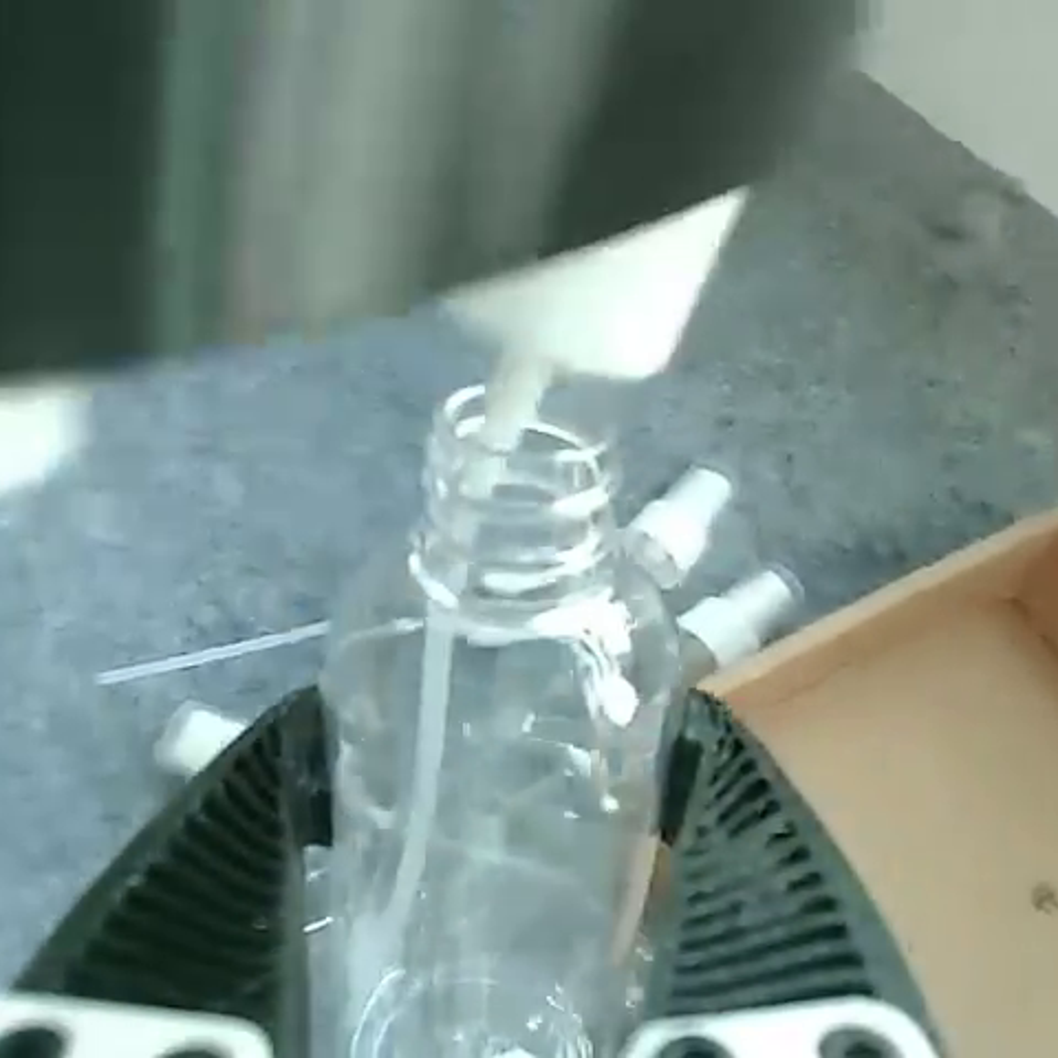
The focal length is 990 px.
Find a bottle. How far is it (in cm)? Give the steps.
Location: (499, 677)
Edges: (331, 722), (664, 722)
Apparent size = 664 - 331 = 333 px
Physical size ≈ 4.2 cm
Depth = focal length * physical size / apparent size = 990 * 4.2 / 333 = 12.5 cm
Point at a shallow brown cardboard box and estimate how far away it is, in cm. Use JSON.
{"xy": [990, 726], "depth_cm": 28.5}
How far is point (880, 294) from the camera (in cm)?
38.1
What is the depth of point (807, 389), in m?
0.349
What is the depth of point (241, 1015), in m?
0.078
